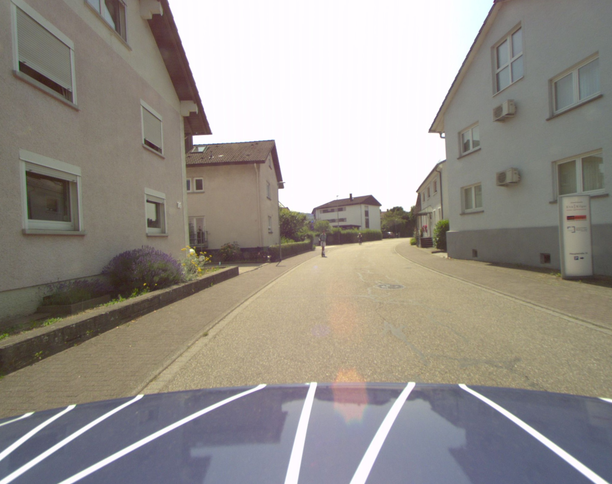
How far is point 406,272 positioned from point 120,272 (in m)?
10.4

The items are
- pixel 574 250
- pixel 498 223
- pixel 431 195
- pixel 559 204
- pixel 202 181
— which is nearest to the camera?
pixel 574 250

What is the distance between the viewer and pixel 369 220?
75347 mm

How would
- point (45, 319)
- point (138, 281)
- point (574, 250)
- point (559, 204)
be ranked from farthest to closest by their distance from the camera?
point (559, 204) → point (574, 250) → point (138, 281) → point (45, 319)

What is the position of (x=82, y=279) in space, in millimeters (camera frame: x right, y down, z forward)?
(-4708, 781, 6259)

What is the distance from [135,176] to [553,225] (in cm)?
1312

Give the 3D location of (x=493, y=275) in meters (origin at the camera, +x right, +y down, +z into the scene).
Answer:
(6.76, 1.19, 10.22)

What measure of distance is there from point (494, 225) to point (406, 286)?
572 centimetres

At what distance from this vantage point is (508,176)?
1057 centimetres

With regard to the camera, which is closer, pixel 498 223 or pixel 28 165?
pixel 28 165

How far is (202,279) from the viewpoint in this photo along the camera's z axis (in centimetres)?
944

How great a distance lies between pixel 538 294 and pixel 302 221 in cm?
2427

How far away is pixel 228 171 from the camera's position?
2028cm

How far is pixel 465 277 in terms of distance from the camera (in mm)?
10277

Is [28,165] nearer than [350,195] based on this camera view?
Yes

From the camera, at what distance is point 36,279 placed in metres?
5.23

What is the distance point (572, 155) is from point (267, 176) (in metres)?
18.3

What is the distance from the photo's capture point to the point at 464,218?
1390 cm

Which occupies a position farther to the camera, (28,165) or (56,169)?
(56,169)

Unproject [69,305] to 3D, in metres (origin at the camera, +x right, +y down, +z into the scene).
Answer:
(-4.24, 1.13, 5.32)

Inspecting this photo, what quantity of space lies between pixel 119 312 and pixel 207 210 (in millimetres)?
15781

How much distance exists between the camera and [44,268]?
5376 mm

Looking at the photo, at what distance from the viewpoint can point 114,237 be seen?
289 inches
